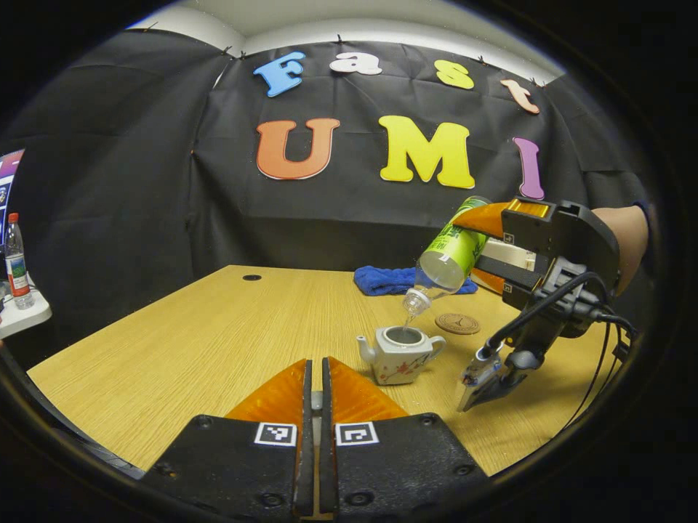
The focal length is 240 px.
3D distance between the point at x=442, y=163 and the point at x=213, y=161 (millimetres): 805
the point at x=464, y=325 vs the point at x=496, y=295 closest: point at x=464, y=325
the point at x=270, y=261 depth (from camera) (millimetres): 748
3D dist the point at x=464, y=325 to the point at x=496, y=295 (millimetres): 274
the point at x=213, y=161 distance from lens (millimetres): 666
depth to the point at x=428, y=109 (millimetres): 662
